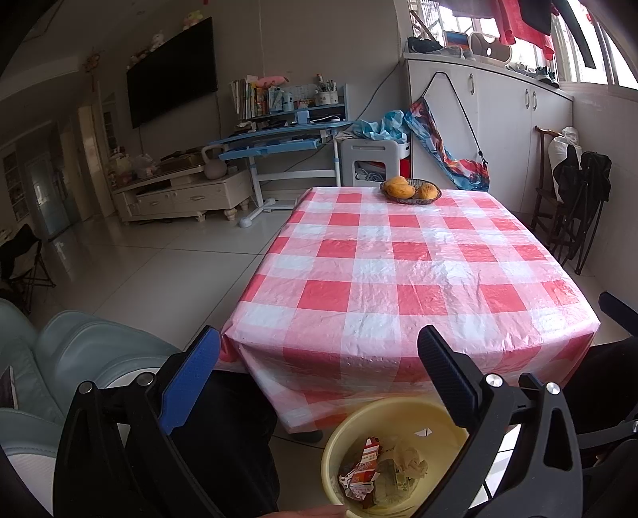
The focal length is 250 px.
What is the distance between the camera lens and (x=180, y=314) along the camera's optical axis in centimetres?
93.1

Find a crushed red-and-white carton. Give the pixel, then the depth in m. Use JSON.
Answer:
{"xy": [365, 466], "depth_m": 0.329}

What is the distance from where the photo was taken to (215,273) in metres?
1.159

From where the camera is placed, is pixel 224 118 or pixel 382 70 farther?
pixel 224 118

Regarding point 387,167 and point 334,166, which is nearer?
point 387,167

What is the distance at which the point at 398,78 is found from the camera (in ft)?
3.887

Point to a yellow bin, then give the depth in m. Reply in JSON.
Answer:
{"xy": [359, 434], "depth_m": 0.358}

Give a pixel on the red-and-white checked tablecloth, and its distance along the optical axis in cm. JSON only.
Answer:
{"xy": [399, 259], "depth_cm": 34.1}

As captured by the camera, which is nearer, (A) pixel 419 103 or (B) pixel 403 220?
(B) pixel 403 220

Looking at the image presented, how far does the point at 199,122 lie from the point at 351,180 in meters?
1.393

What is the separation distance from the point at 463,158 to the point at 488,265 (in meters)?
1.198

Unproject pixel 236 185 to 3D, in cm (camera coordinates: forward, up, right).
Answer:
(159.3, 51.0, -56.0)

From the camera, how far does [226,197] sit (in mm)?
1555

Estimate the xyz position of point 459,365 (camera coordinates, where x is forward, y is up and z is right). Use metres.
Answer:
(0.076, -0.040, 0.054)

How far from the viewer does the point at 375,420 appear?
0.342m

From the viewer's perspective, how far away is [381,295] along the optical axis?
28.2 centimetres

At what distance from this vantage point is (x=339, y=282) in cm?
31.0

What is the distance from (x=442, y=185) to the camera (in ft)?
4.190

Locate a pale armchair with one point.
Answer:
(60,359)

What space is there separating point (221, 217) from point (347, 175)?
995mm

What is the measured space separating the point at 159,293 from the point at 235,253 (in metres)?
0.480
